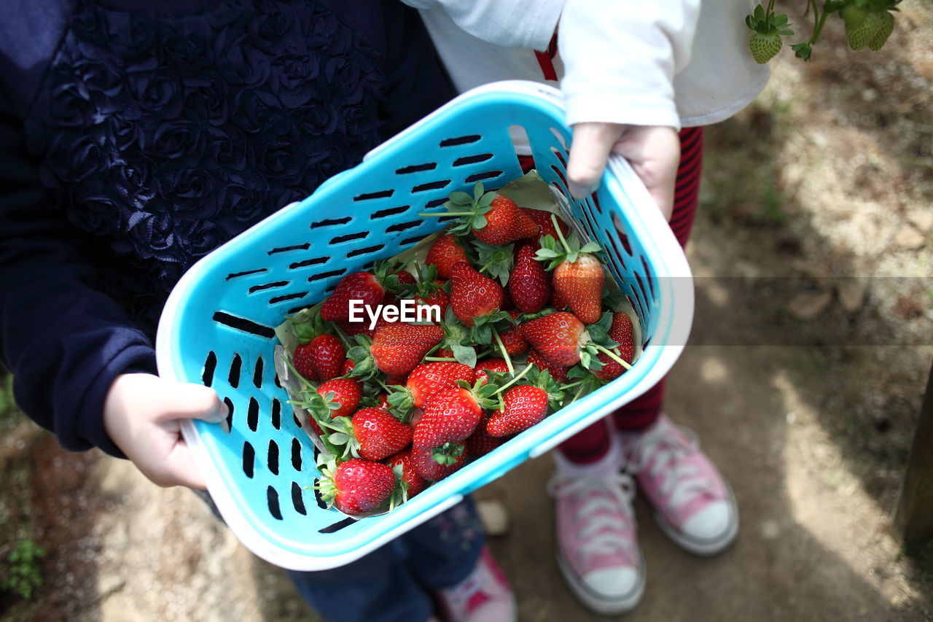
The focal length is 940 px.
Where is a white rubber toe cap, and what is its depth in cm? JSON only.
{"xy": [612, 582], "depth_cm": 83.3}
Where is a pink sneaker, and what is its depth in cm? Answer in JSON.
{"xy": [598, 535], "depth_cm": 85.4}
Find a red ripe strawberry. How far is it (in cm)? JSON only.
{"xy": [357, 486], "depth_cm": 57.7}
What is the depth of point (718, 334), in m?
0.95
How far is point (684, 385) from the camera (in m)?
0.94
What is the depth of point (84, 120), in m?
0.55
